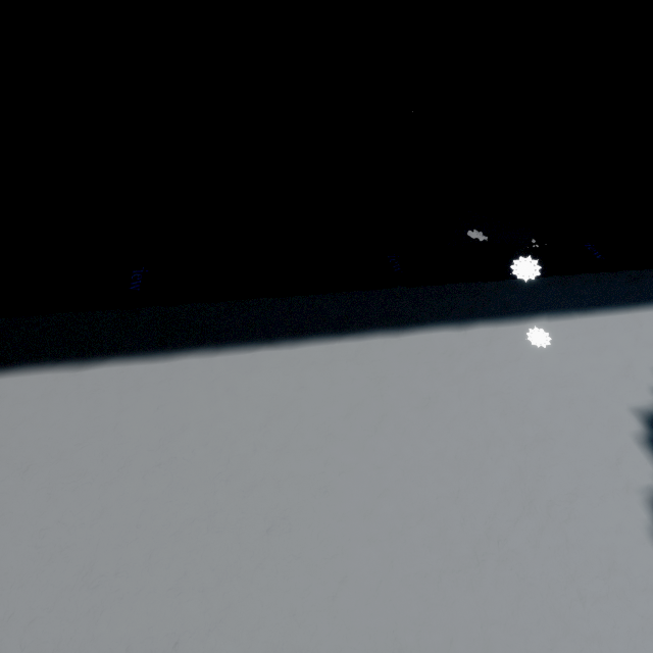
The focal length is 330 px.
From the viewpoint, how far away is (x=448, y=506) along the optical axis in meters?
2.14

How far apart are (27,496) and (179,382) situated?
1046 mm

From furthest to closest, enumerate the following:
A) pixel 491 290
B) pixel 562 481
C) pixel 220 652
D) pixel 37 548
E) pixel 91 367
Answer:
pixel 491 290 > pixel 91 367 > pixel 562 481 > pixel 37 548 > pixel 220 652

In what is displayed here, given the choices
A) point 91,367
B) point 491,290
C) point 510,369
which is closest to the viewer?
point 91,367

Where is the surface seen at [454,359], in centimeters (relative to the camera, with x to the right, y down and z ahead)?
(111, 29, 284)

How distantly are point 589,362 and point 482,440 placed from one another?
1.43 metres

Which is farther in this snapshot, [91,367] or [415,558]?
[91,367]

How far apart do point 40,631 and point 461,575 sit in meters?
2.23

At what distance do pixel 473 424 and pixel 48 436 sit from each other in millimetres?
2991

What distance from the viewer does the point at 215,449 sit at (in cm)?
222

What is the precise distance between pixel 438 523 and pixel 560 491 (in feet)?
3.04

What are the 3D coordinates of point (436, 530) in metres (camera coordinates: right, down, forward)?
(0.69, 1.27, 2.04)

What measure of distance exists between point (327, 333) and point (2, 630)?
2.51 m

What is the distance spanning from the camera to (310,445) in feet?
7.53

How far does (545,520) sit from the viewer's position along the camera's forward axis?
2.13m

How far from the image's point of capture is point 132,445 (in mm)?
2184

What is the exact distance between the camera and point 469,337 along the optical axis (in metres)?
3.01

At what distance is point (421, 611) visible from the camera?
1800mm

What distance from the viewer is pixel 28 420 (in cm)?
222

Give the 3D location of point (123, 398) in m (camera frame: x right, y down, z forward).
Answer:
(-1.47, 0.52, 2.37)

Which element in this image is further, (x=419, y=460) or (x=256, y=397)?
(x=256, y=397)

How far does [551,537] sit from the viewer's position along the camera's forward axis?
6.80 feet

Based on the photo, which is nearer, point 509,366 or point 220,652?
point 220,652
